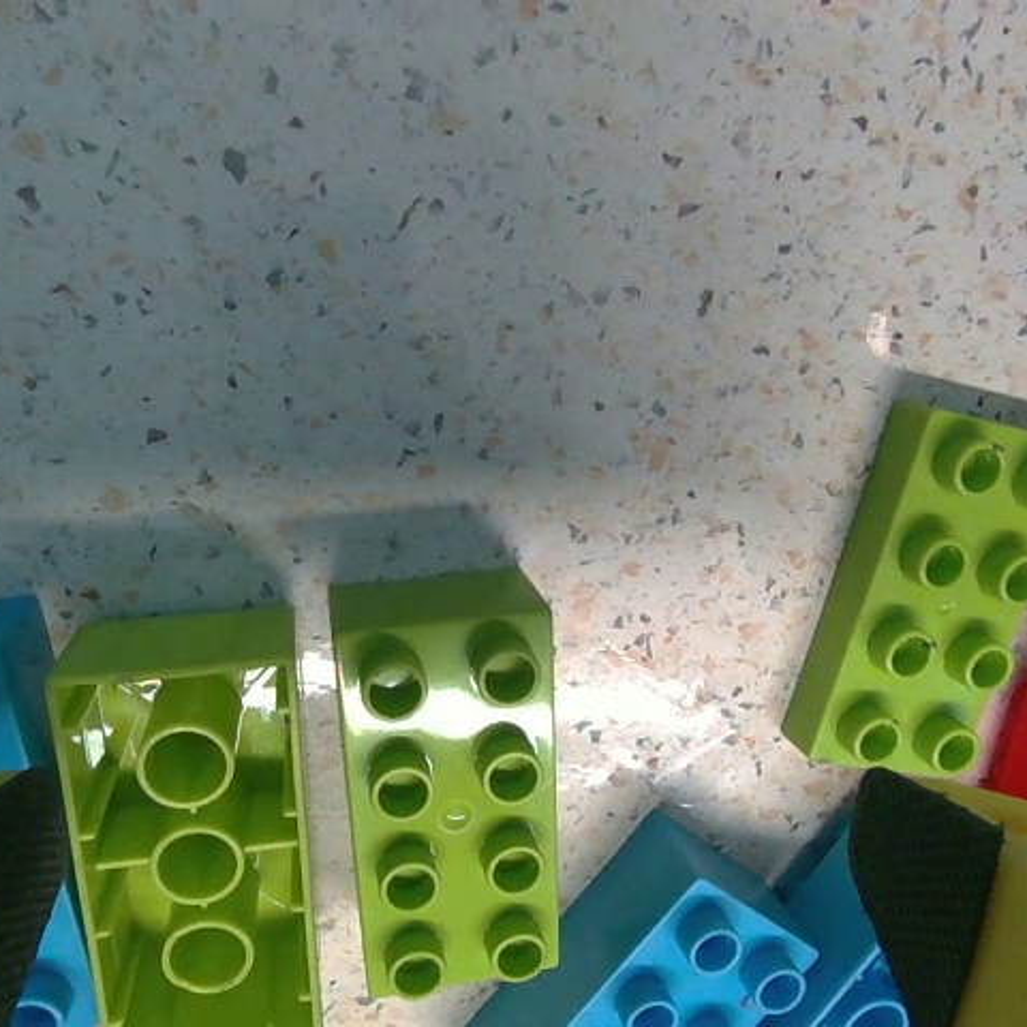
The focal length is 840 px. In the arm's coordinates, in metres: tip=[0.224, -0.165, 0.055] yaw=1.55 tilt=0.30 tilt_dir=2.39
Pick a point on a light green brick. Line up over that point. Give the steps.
Light green brick: pixel (174, 711)
Going straight down, the gripper lands at: (421, 707)
Gap right in the picture ≈ -0.034 m
Gap up in the picture ≈ 0.002 m
Picture right, in the arm's axes = (cos(yaw), sin(yaw)) = (cos(1.55), sin(1.55)) = (0.021, 1.000)
Picture up, in the arm's axes = (-sin(yaw), cos(yaw)) = (-1.000, 0.021)
Move = gap right × picture right + gap up × picture up = -0.034 × (0.021, 1.000) + 0.002 × (-1.000, 0.021) = (-0.003, -0.034) m
New position = tip + move = (0.224, -0.165) + (-0.003, -0.034) = (0.221, -0.199) m
Length of the move = √((-0.003)² + (-0.034)²) = 0.034 m
Lined up already (within 0.02 m)? 0.034 ≥ 0.02, so no
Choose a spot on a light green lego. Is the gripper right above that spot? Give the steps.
Light green lego: pixel (968, 497)
Going straight down, the gripper lands at: (421, 707)
Gap right in the picture ≈ 0.088 m
Gap up in the picture ≈ 0.026 m
Picture right, in the arm's axes = (cos(yaw), sin(yaw)) = (cos(1.55), sin(1.55)) = (0.021, 1.000)
Picture up, in the arm's axes = (-sin(yaw), cos(yaw)) = (-1.000, 0.021)
Move = gap right × picture right + gap up × picture up = 0.088 × (0.021, 1.000) + 0.026 × (-1.000, 0.021) = (-0.024, 0.089) m
New position = tip + move = (0.224, -0.165) + (-0.024, 0.089) = (0.200, -0.076) m
Length of the move = √((-0.024)² + 0.089²) = 0.092 m
Lined up (within 0.02 m)? 0.092 ≥ 0.02, so no
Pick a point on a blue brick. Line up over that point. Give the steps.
Blue brick: pixel (677, 936)
Going straight down, the gripper lands at: (421, 707)
Gap right in the picture ≈ 0.043 m
Gap up in the picture ≈ -0.047 m
Picture right, in the arm's axes = (cos(yaw), sin(yaw)) = (cos(1.55), sin(1.55)) = (0.021, 1.000)
Picture up, in the arm's axes = (-sin(yaw), cos(yaw)) = (-1.000, 0.021)
Move = gap right × picture right + gap up × picture up = 0.043 × (0.021, 1.000) + (-0.047) × (-1.000, 0.021) = (0.048, 0.042) m
New position = tip + move = (0.224, -0.165) + (0.048, 0.042) = (0.272, -0.123) m
Length of the move = √(0.048² + 0.042²) = 0.064 m
Lined up already (within 0.02 m)? 0.064 ≥ 0.02, so no
